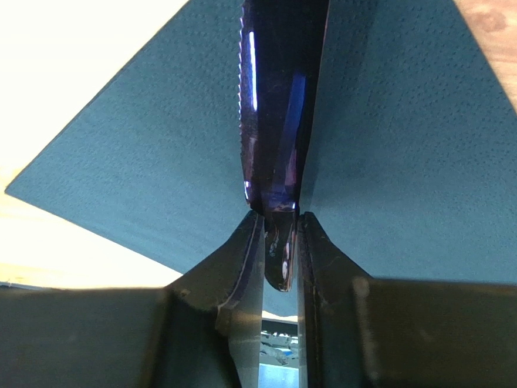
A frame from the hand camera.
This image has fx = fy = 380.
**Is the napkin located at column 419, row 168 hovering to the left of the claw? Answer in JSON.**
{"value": false}

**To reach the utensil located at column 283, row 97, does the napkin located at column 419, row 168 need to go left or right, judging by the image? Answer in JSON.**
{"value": "left"}

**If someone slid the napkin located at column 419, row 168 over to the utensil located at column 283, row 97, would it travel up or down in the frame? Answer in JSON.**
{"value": "up"}

